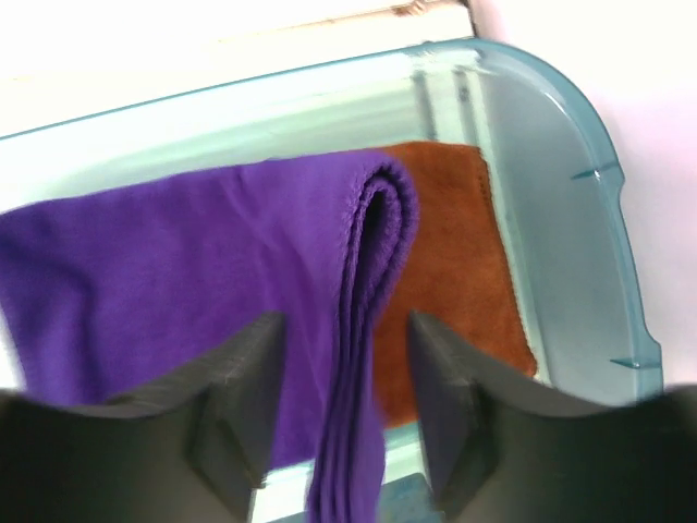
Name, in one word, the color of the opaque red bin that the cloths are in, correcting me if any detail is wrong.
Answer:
Transparent
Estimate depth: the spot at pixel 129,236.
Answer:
241 millimeters.
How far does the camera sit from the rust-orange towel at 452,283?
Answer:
267 millimeters.
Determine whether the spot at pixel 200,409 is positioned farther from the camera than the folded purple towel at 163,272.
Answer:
No.
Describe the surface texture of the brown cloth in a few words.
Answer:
Soft and fuzzy
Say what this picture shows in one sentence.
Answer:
A gripper's two dark fingers are around a folded purple cloth, with a rust-brown cloth beneath it in a clear, bluish plastic bin.
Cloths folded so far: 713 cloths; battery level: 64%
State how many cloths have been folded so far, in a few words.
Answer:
713 cloths
